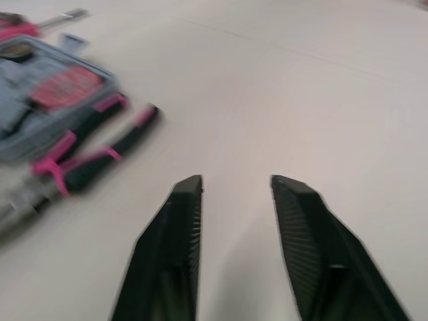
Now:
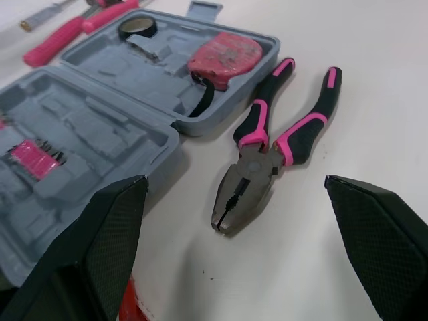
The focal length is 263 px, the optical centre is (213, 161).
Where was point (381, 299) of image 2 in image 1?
on the gripper
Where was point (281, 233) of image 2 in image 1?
[24, 261]
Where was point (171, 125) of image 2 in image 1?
out of view
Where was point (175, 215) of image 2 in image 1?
out of view
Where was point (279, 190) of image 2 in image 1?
[48, 218]
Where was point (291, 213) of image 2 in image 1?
[44, 241]
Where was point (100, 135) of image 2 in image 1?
out of view
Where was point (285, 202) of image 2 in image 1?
[46, 230]
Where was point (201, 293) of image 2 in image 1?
out of view
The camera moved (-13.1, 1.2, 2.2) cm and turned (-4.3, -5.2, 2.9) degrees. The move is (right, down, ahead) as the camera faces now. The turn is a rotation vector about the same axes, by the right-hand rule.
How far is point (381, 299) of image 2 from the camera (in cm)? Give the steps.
Match in image 1: it moves with the camera, so can't triangulate
Depth by eye ≈ 7.0 cm
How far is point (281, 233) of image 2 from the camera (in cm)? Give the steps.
Match in image 1: (24, 261)
Lens distortion: small
With the camera's turn undone = (24, 261) rotated by (4.3, 5.2, -2.9) degrees = (66, 242)
Disparity in x = 66 - 281 = -215 px
Pixels from centre = 66 - 213 = -147 px
Depth = (focal length * move right - pixels from centre * move ahead) / disparity = (263 * (-13.1) - (-147) * 2.2) / (-215) = (-3445.3 - (-323.4)) / (-215) = -3121.9 / (-215) = 14.5 cm
